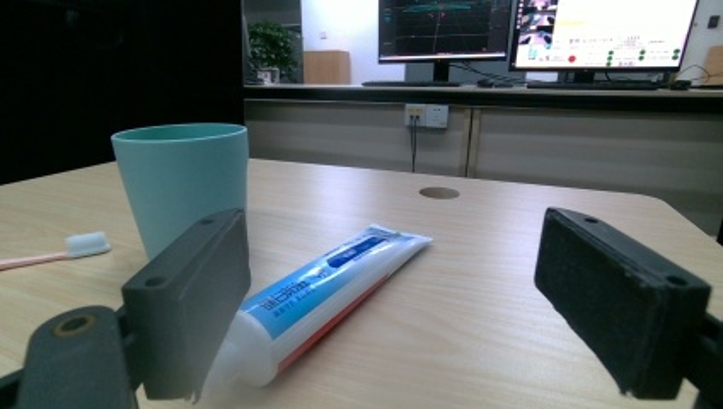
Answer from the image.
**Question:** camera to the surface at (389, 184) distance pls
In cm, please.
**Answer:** 48.8 cm

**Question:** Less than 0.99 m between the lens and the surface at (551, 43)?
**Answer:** no

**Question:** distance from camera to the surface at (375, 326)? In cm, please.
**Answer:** 21.3 cm

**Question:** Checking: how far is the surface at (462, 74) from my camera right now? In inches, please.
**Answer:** 71.2 in

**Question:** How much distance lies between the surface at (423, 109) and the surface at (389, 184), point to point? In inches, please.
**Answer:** 41.1 in

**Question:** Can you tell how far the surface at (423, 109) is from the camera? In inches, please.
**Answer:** 57.2 in

